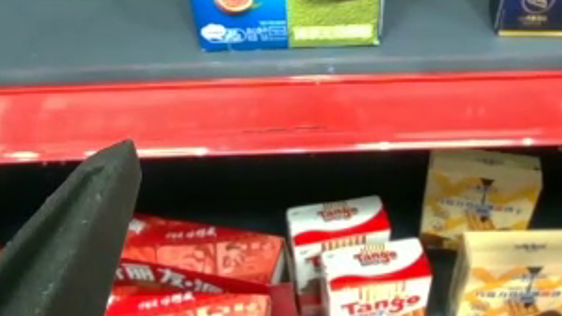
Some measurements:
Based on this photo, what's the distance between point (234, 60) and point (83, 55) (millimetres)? Approx. 78 mm.
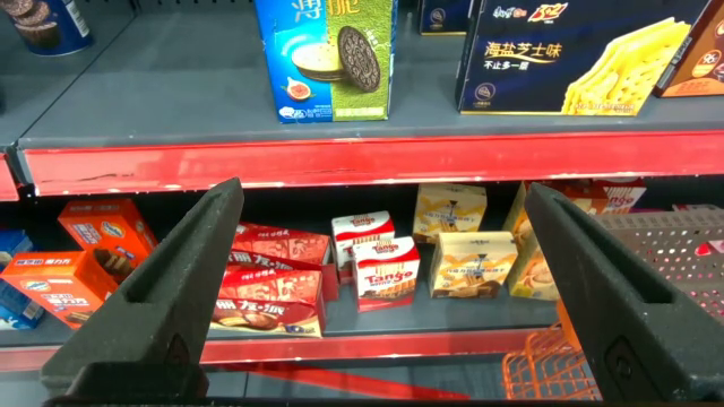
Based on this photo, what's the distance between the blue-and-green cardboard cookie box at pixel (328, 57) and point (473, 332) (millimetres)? Approx. 411 mm.
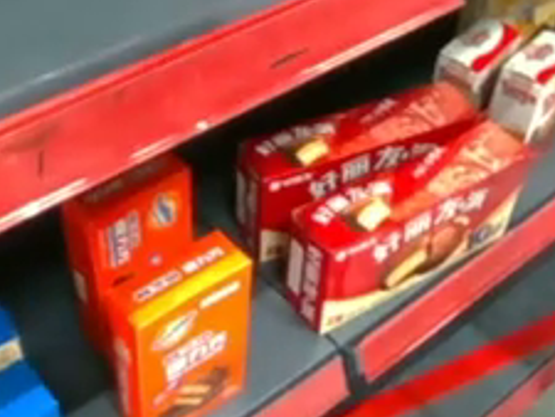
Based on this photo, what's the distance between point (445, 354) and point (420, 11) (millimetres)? Approx. 804 mm.
